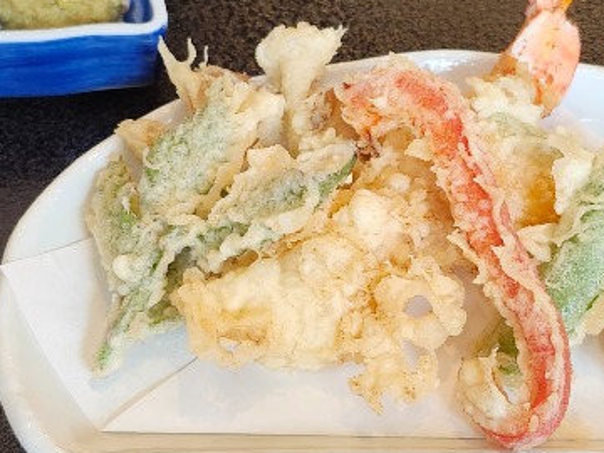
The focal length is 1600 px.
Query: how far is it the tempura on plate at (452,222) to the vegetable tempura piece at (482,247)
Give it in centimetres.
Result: 1.6 cm
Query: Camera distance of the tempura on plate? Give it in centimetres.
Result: 42.1 cm
